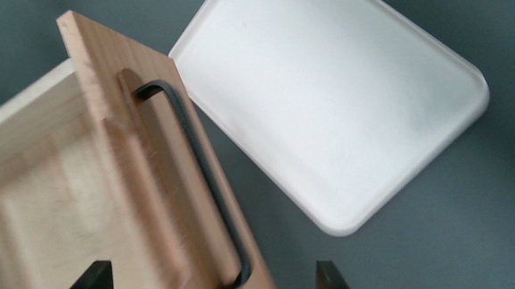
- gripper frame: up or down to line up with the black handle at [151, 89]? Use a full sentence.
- In the gripper frame, pointing straight at the black handle at [151, 89] requires the gripper to move up.
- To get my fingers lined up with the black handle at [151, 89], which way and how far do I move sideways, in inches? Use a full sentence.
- Taken left-right from the claw, the black handle at [151, 89] is located 2 inches to the left.
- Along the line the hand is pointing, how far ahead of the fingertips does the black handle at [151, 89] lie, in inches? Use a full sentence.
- The approach depth from the fingertips to the black handle at [151, 89] is about 4 inches.
